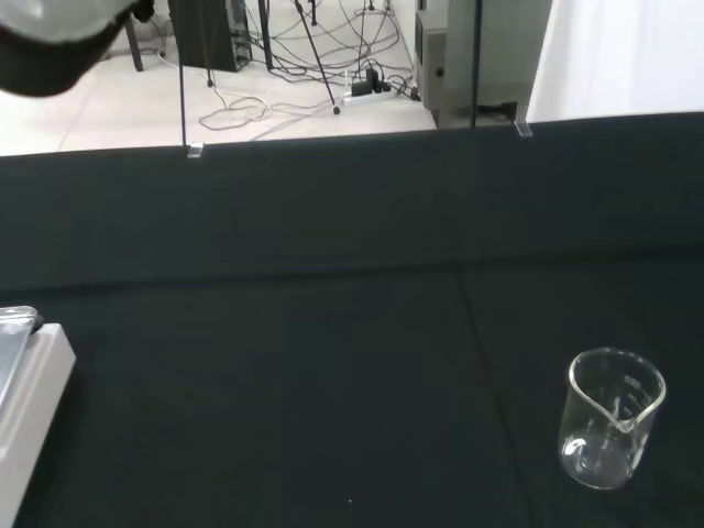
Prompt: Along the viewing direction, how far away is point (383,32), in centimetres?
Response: 328.6 cm

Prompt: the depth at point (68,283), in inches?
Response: 30.3 in

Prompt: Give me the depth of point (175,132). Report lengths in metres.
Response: 2.546 m

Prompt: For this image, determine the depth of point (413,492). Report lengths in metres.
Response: 0.551 m

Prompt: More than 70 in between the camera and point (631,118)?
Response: no

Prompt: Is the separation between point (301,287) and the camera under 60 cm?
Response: no

